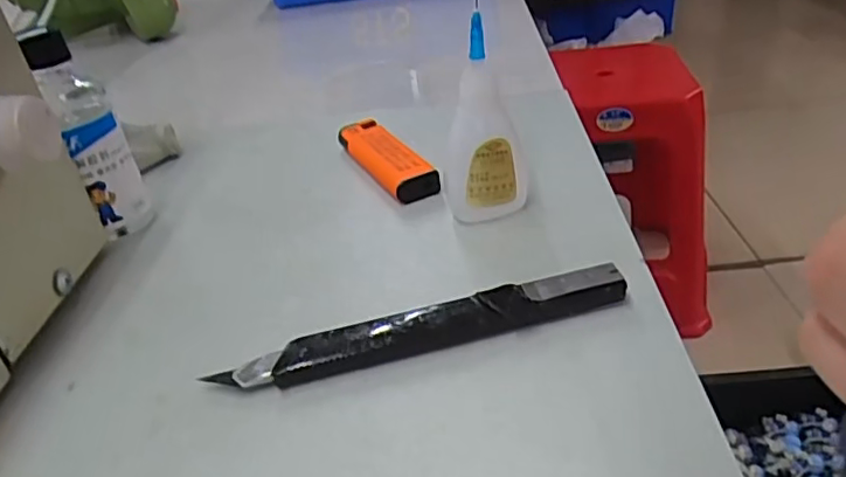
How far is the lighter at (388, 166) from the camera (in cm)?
33.4
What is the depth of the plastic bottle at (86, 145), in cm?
29.7
